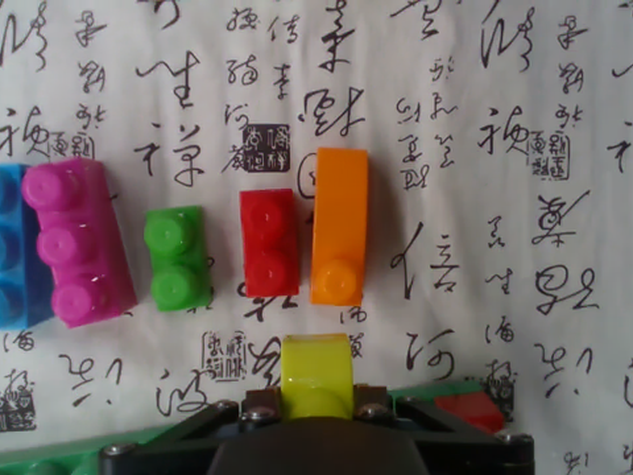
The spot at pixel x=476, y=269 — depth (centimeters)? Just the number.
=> 38.2
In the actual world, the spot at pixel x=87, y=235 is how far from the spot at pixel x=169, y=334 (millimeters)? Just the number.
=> 86
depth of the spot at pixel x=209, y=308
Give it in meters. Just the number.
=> 0.380
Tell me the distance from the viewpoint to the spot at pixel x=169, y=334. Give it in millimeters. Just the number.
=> 378
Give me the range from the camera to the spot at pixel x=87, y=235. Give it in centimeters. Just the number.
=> 32.9
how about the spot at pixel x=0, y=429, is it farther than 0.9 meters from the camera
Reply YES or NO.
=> NO
